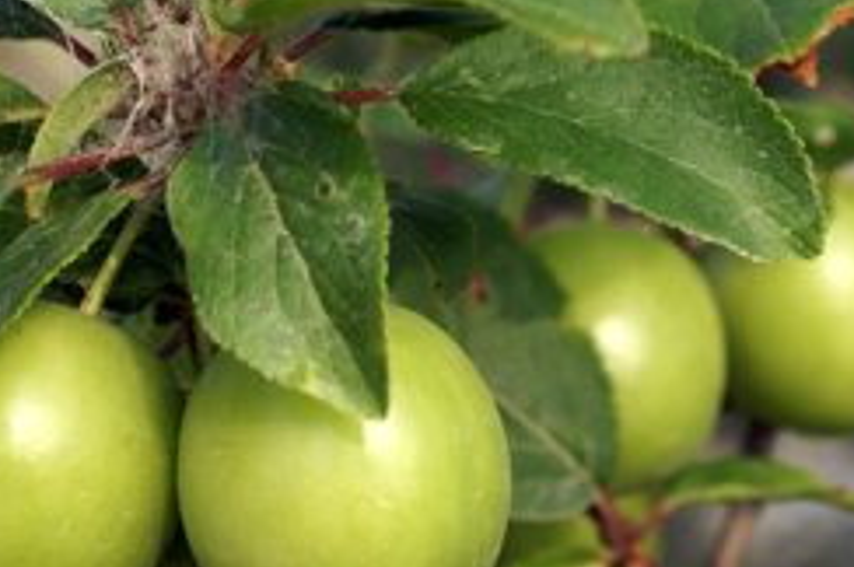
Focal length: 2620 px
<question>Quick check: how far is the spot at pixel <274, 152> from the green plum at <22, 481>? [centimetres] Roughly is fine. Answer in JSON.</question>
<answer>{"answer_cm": 4}</answer>
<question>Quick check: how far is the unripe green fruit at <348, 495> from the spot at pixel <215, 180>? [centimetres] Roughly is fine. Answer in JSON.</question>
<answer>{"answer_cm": 3}</answer>
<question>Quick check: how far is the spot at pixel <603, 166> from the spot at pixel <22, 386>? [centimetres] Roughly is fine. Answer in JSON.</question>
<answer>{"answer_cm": 6}</answer>
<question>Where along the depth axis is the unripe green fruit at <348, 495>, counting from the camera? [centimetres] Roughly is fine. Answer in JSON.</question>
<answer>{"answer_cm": 24}</answer>
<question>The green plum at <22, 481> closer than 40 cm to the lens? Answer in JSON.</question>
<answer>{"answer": true}</answer>
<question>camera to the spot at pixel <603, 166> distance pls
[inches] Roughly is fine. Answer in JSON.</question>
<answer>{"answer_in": 10}</answer>
